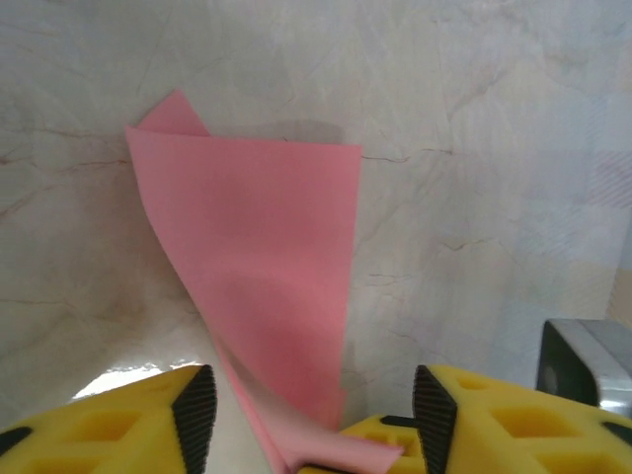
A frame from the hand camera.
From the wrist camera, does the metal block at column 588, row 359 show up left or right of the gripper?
Going by the photo, right.
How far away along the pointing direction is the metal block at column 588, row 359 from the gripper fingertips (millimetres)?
About 22 mm along the axis.
